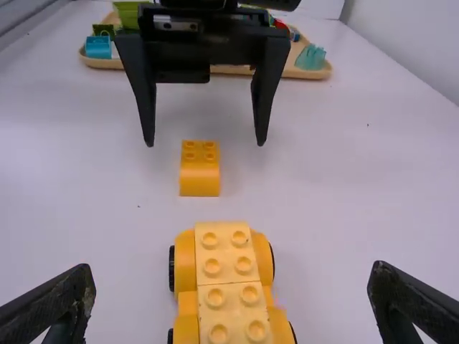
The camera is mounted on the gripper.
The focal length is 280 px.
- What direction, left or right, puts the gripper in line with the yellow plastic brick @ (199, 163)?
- left
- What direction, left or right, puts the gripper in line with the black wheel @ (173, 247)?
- left
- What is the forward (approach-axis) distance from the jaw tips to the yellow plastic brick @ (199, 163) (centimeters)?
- Close to 13.9 centimeters.
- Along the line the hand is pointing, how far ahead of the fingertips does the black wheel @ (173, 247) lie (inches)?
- 2.2 inches or so.
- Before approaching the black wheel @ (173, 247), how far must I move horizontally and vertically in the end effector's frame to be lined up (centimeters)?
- Shift 3.4 centimeters left and 3.5 centimeters down.
